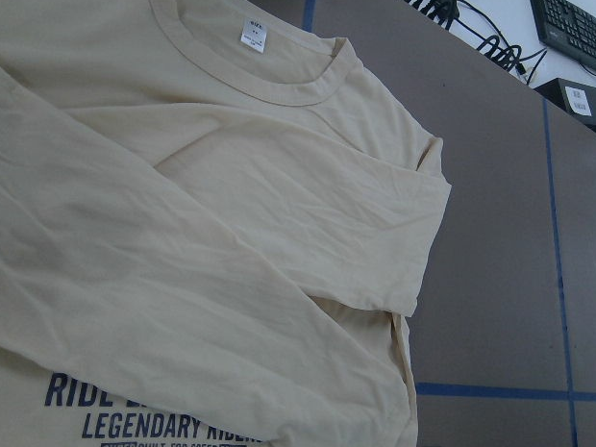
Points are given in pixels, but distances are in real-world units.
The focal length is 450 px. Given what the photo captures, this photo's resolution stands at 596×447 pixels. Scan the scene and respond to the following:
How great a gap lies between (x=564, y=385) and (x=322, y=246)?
14.40 inches

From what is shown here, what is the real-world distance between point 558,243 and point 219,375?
1.583ft

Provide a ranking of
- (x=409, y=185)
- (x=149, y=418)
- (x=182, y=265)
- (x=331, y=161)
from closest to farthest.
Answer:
(x=149, y=418), (x=182, y=265), (x=331, y=161), (x=409, y=185)

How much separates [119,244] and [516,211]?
0.450 metres

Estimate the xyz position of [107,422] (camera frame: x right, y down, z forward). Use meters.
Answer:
(-0.105, 0.109, 0.244)

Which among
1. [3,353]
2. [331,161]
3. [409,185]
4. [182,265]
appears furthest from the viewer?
[409,185]

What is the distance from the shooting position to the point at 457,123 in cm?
49.9

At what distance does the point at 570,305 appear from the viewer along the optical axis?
55.0cm

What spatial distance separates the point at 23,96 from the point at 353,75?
270 mm

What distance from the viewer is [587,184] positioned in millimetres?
654

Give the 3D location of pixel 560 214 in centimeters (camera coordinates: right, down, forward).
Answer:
(34.7, -1.1, 58.6)

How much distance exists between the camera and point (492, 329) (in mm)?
453

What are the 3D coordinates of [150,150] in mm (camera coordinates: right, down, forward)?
(-96, -47, 291)

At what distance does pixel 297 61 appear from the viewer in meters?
0.383

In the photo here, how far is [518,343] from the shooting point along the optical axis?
473 millimetres

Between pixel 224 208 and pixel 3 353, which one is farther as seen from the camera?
pixel 224 208

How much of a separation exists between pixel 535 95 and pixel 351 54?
351mm

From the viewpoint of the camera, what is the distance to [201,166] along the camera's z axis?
1.017 ft

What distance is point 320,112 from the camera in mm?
386

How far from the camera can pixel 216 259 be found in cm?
29.5

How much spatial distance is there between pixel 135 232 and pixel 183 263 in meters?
0.035

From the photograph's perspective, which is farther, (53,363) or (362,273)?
(362,273)

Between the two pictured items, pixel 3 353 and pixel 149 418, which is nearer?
pixel 3 353
